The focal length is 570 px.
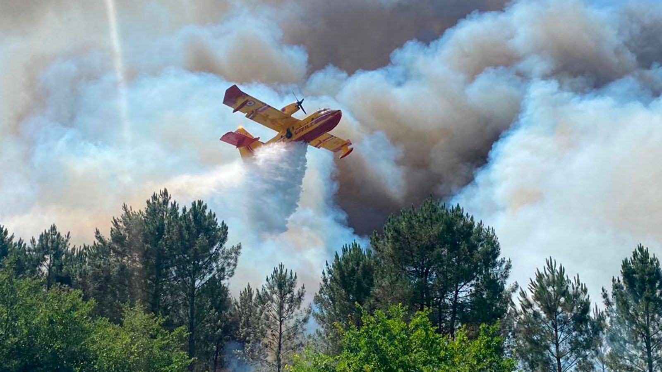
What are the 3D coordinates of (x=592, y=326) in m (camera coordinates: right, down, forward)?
(17.93, 9.65, 39.16)

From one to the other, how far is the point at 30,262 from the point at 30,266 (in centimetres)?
56

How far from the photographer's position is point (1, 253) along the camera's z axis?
2306 inches

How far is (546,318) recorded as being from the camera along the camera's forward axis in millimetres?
39281

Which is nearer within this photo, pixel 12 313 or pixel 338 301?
pixel 12 313

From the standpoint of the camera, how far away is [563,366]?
127 ft

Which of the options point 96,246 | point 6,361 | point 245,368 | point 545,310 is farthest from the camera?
point 245,368

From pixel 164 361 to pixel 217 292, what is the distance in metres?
15.8

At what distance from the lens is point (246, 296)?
5944 centimetres

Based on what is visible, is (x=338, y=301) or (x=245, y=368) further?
(x=245, y=368)

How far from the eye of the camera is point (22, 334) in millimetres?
27625

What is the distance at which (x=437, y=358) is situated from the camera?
72.1 ft

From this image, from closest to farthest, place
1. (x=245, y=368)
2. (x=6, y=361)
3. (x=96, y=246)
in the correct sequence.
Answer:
(x=6, y=361), (x=96, y=246), (x=245, y=368)

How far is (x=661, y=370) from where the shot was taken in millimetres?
40625

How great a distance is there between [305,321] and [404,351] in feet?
97.3

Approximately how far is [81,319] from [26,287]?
4.15m

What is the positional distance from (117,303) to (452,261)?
24355mm

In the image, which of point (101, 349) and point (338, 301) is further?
point (338, 301)

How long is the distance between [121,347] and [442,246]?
21.5 meters

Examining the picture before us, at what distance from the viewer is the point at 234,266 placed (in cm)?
4784

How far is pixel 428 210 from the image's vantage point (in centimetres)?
4175

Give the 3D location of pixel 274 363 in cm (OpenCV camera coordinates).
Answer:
(-496, 1577, 5059)

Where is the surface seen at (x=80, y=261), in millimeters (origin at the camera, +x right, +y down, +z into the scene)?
(-24499, 7412, 55781)
